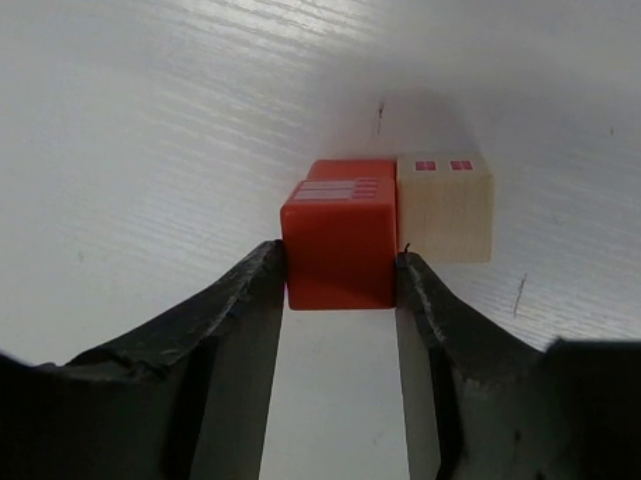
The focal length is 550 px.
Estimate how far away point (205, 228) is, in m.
0.212
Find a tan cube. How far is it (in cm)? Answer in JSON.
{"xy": [447, 189], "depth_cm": 16.9}
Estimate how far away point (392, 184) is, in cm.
16.1
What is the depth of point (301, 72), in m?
0.190
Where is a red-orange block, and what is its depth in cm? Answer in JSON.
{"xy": [337, 221], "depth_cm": 14.3}
